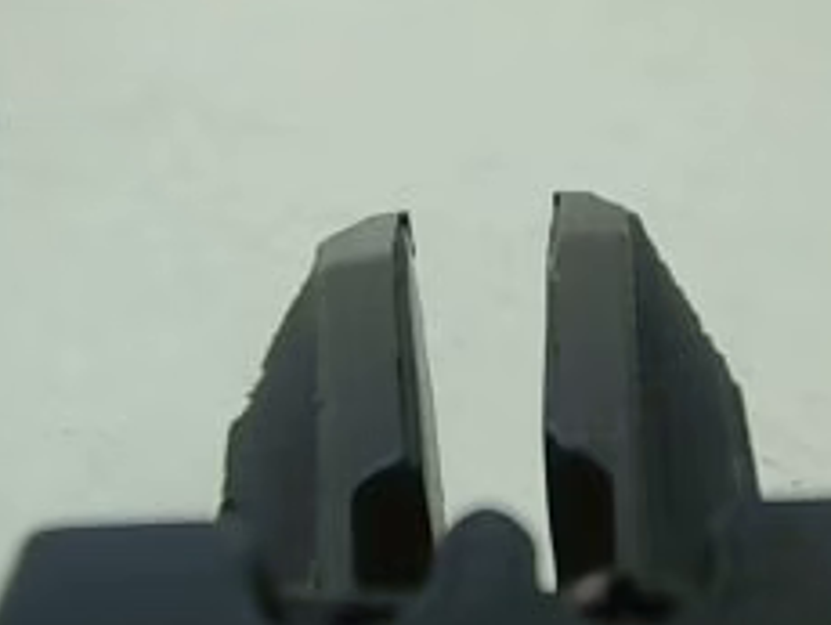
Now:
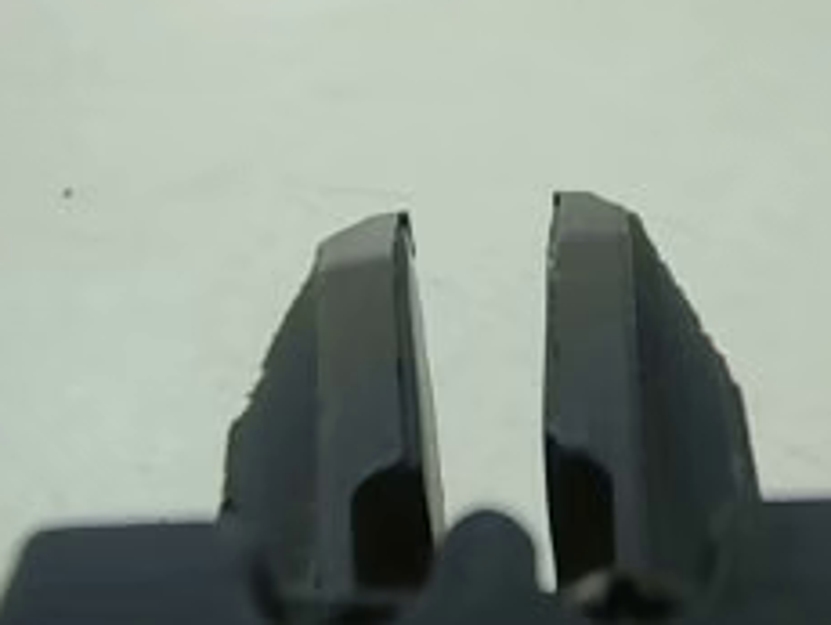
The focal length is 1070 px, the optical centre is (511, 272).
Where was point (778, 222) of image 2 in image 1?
[687, 167]
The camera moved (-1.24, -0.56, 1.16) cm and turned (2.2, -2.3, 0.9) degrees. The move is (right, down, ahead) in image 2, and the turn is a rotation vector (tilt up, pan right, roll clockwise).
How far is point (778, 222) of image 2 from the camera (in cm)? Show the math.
In image 1: (687, 167)
Lens distortion: small
Without the rotation = (687, 167) rotated by (-2.2, 2.3, -0.9) degrees = (729, 205)
Shift in x = 729 − 778 = -49 px
Pixels from centre = 729 − 511 = 218 px
Depth = (focal length × move right − pixels from centre × move ahead) ÷ shift = (1070 × (-1.24) − 218 × 1.16) ÷ (-49) = (-1326.8 − 252.88) ÷ (-49) = -1579.68 ÷ (-49) = 32.2 cm
